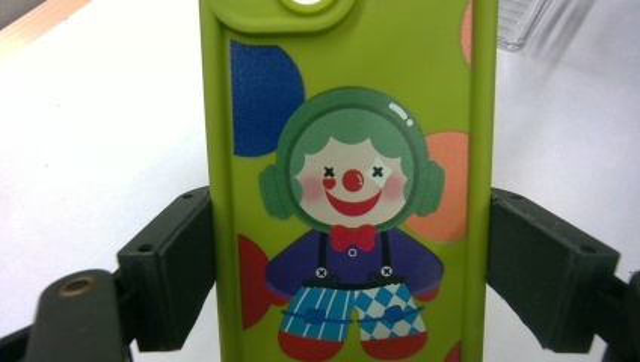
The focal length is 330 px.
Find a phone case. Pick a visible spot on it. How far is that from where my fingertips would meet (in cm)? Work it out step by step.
Where the fingertips would meet: at (347, 202), depth ≈ 11.4 cm
Phone case: at (349, 80), depth ≈ 7.7 cm
Ahead = object depth − fingertip depth = 7.7 − 11.4 = -3.7 cm
Right of the fingertips ≈ -0.3 cm
Down from the fingertips ≈ -3.1 cm
Distance = √(ahead² + right² + down²) = √((-3.7)² + (-0.3)² + (-3.1)²) = 4.8 cm
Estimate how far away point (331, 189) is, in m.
0.080
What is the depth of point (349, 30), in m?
0.075
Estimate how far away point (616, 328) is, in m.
0.055
